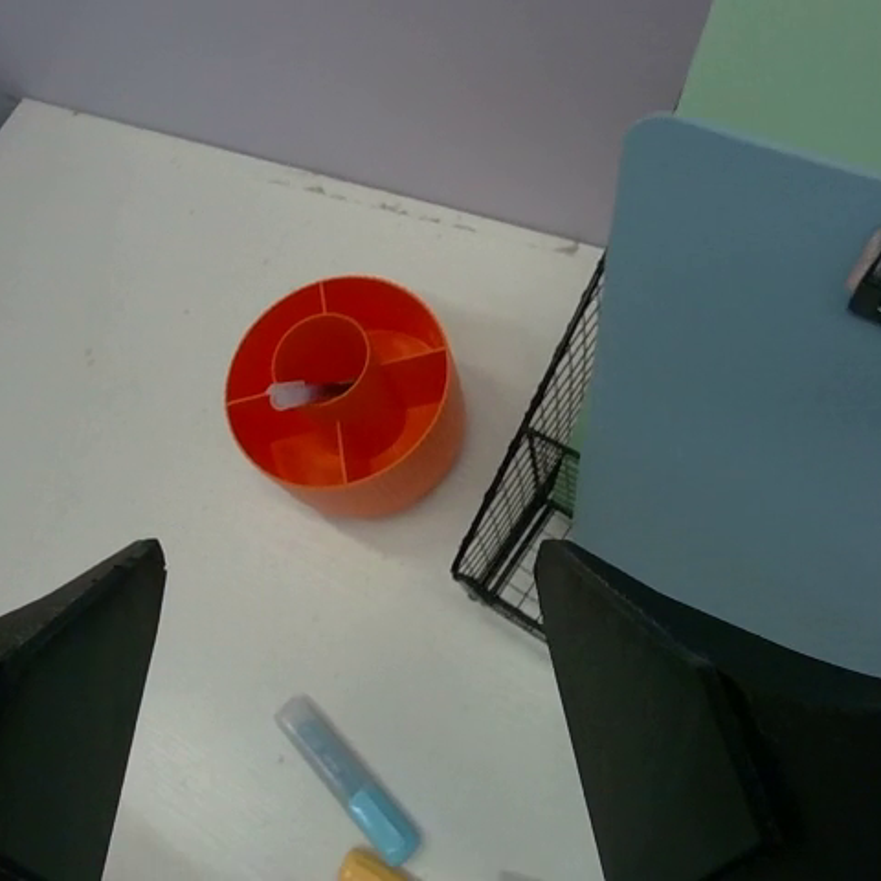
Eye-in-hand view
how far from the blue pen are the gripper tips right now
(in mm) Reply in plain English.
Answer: Straight-line range from the fingertips to the blue pen: 348 mm.
